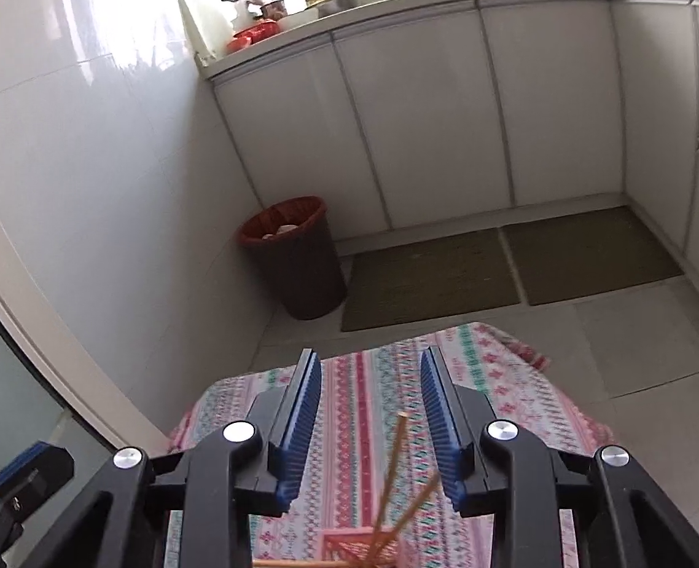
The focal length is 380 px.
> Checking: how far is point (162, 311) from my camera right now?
0.75 metres
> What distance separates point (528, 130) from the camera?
0.94 metres
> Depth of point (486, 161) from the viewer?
1.03 metres
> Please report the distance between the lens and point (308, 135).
1.06 metres
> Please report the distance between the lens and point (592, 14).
0.67 metres
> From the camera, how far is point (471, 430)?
0.08 metres
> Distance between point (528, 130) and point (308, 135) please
0.65 metres
